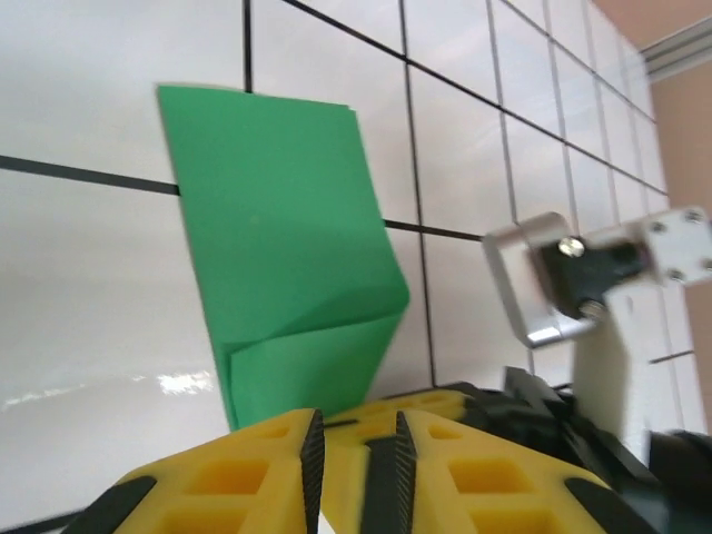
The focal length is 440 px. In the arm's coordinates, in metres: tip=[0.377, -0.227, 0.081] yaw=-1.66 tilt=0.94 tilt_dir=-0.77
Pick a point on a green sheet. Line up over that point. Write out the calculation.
Green sheet: at (303, 284)
Going straight down, the gripper lands at: (213, 405)
Gap right in the picture ≈ 0.035 m
Gap up in the picture ≈ 0.046 m
Picture right, in the arm's axes = (cos(yaw), sin(yaw)) = (cos(-1.66), sin(-1.66)) = (-0.089, -0.996)
Picture up, in the arm's axes = (-sin(yaw), cos(yaw)) = (0.996, -0.089)
Move = gap right × picture right + gap up × picture up = 0.035 × (-0.089, -0.996) + 0.046 × (0.996, -0.089) = (0.043, -0.039) m
Goal = tip + move = (0.377, -0.227) + (0.043, -0.039) = (0.420, -0.266) m
Length of the move = √(0.043² + (-0.039)²) = 0.058 m
Lined up before the move (within 0.02 m)? 0.058 ≥ 0.02, so no
